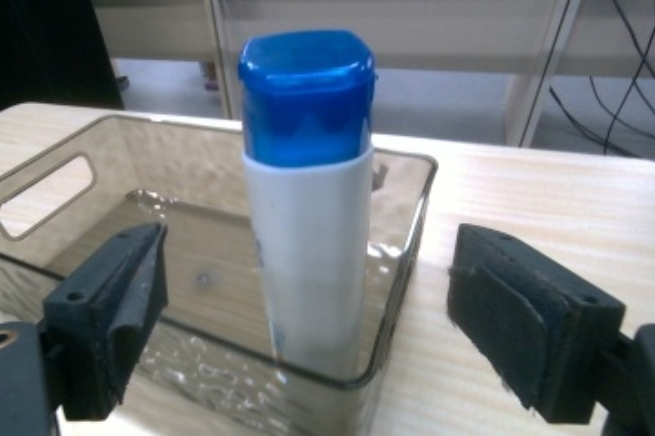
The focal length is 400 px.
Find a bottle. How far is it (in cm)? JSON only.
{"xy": [306, 73], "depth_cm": 8.6}
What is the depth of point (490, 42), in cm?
125.4
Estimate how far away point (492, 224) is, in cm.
29.2
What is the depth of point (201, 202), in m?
0.342
